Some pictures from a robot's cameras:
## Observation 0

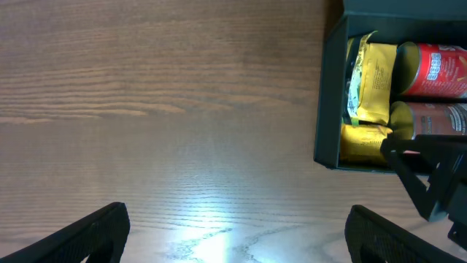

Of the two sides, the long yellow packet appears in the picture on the right.
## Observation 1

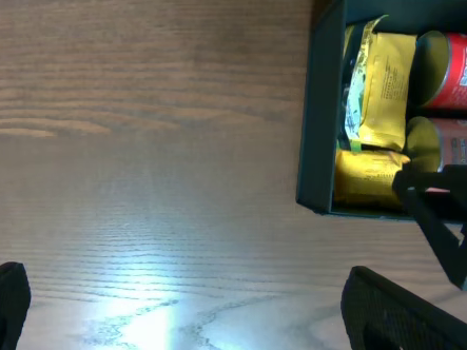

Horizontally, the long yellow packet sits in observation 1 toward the right.
